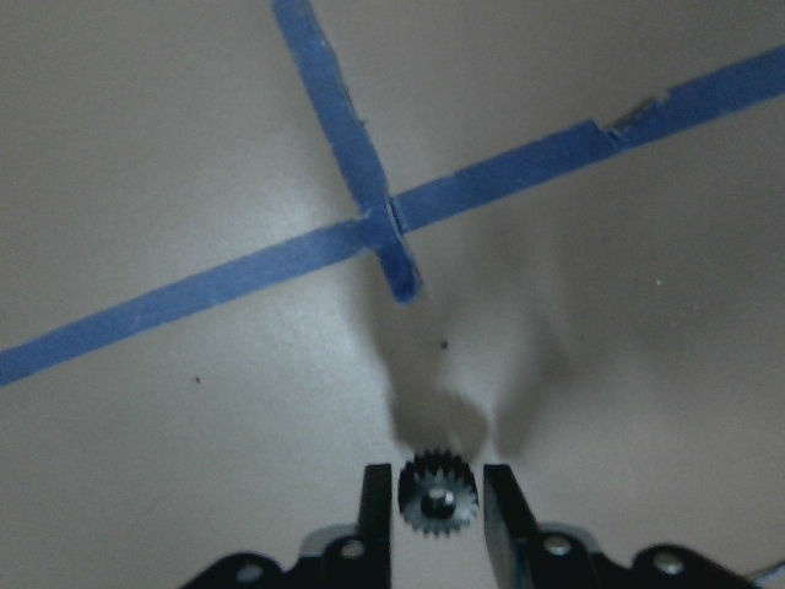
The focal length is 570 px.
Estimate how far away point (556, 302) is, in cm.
14.9
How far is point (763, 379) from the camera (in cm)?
15.0
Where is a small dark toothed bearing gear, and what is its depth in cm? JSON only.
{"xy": [437, 490], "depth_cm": 15.8}
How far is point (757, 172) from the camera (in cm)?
13.2
